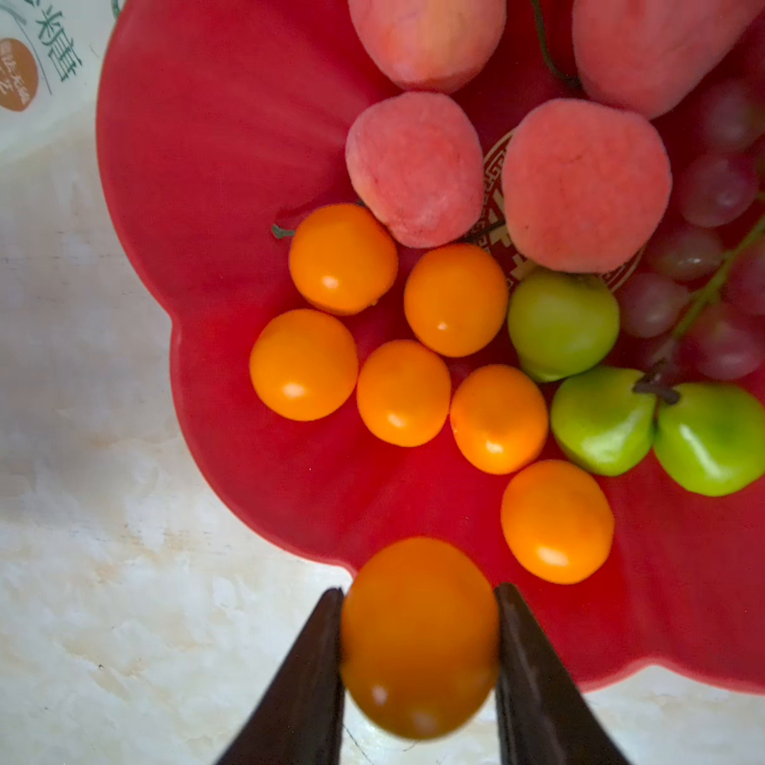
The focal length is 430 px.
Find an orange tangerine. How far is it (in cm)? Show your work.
Position in the image: (418, 655)
Edge pixels: (342, 638), (498, 638)
Size in pixels = 498 − 342 = 156 px
Real size ≈ 2.9 cm
Distance = focal length × real size / size in pixels = 430 × 2.9 / 156 = 8.0 cm
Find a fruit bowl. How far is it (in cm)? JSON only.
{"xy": [222, 166], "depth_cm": 13.3}
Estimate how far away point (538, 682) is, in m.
0.066
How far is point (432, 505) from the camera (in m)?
0.145
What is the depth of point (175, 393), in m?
0.131
